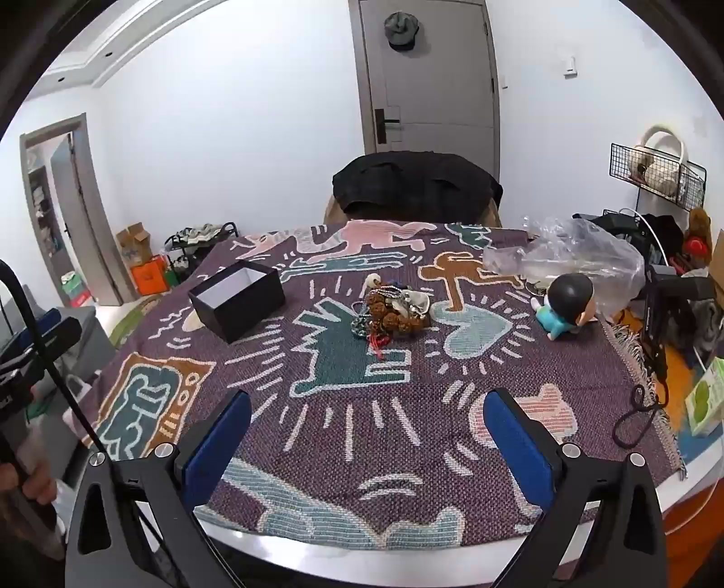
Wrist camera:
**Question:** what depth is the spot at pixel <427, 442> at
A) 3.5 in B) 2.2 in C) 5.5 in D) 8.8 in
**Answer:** D) 8.8 in

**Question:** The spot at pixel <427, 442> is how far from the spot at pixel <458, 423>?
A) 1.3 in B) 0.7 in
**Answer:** A) 1.3 in

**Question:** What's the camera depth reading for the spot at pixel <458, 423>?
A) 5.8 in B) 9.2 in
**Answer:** B) 9.2 in

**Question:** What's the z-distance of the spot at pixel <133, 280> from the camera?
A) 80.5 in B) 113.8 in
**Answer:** A) 80.5 in

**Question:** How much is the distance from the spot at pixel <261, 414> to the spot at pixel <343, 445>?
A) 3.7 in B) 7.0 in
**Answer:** A) 3.7 in

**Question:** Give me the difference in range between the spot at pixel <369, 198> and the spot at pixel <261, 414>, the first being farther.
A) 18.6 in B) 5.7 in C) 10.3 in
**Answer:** A) 18.6 in

